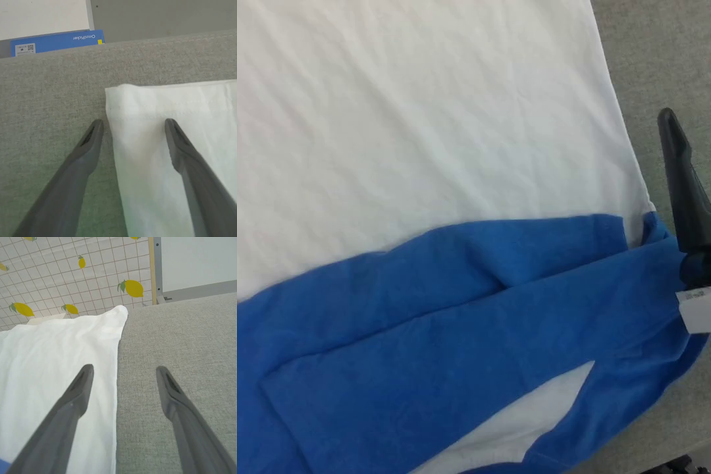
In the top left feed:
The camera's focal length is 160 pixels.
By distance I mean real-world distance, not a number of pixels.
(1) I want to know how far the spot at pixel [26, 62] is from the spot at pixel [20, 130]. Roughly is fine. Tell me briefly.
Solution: Straight line: 5 cm.
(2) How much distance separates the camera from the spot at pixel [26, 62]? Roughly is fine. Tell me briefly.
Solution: Looks like 12 cm.
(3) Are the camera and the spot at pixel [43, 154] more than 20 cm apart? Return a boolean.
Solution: false
